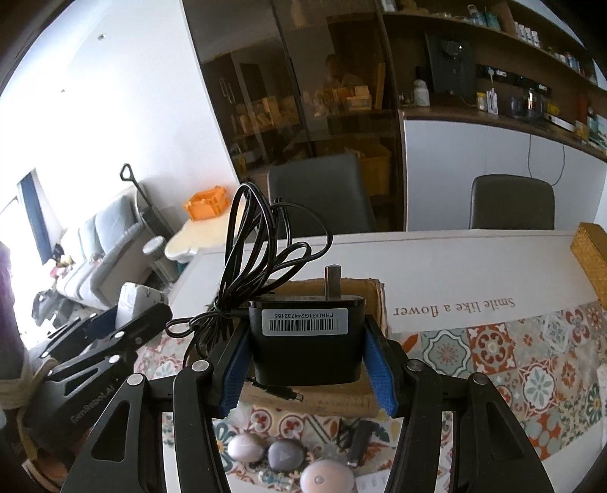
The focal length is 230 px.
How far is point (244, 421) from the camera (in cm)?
31.0
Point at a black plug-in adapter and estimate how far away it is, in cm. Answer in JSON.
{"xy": [304, 339], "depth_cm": 9.5}
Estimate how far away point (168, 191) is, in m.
1.680
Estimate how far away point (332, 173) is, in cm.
83.6
